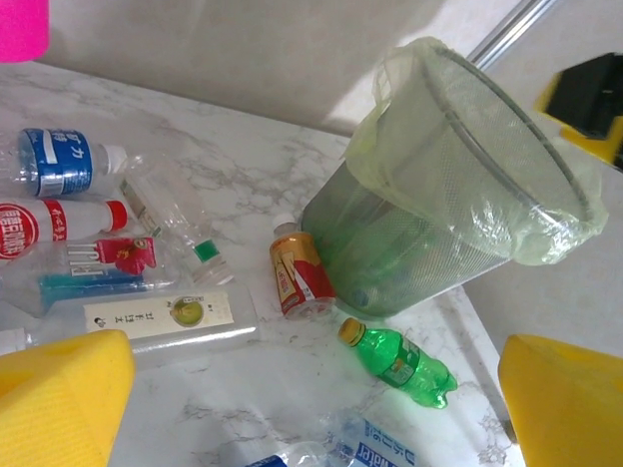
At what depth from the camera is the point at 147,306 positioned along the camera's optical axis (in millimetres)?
329

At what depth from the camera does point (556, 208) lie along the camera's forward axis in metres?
0.35

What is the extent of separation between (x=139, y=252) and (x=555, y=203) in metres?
0.47

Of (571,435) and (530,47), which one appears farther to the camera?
(530,47)

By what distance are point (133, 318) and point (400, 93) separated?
1.073 feet

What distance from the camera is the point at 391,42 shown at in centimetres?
67.3

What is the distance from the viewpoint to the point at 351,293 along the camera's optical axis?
19.66 inches

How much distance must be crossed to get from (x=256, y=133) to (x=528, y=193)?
0.44m

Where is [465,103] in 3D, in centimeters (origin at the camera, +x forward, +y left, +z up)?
(51.7, -20.6, 17.4)

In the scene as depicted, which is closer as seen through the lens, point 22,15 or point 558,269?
point 22,15

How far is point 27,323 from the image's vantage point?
0.32 metres

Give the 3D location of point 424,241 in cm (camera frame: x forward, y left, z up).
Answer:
(41.3, -12.0, -0.9)

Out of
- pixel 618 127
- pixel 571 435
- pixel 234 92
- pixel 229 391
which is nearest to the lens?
pixel 571 435

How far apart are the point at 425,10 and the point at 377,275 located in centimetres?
46.7

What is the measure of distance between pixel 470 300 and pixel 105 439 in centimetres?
80.5

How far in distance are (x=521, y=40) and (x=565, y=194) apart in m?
0.42

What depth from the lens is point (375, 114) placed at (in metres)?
0.44

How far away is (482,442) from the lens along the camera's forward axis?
1.791 feet

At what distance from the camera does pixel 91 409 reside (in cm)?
8.0

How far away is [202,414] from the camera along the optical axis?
1.190 feet

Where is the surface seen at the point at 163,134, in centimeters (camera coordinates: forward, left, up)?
(52.7, 20.1, 13.5)

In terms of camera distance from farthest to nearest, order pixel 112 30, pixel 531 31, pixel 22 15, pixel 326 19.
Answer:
pixel 531 31
pixel 326 19
pixel 112 30
pixel 22 15

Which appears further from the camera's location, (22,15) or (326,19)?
(326,19)
